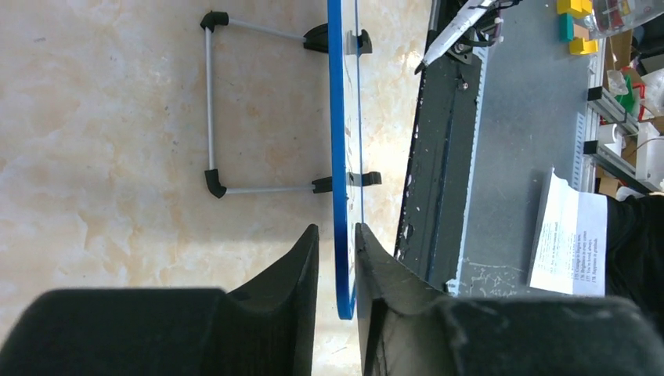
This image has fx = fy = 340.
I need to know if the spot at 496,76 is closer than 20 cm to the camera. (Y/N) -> N
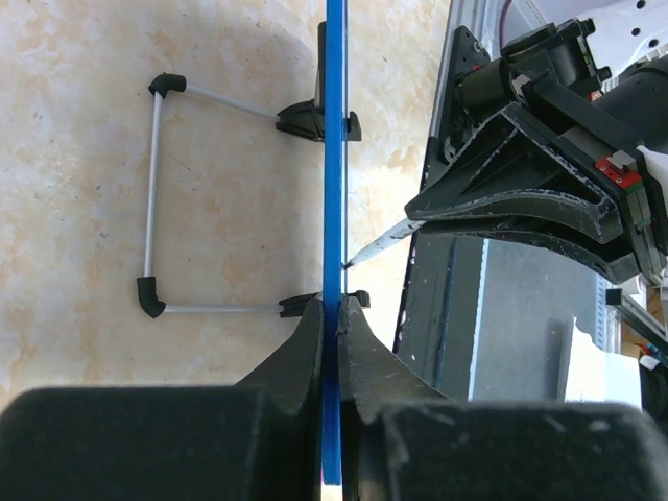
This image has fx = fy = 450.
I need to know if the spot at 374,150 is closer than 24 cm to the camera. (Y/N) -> N
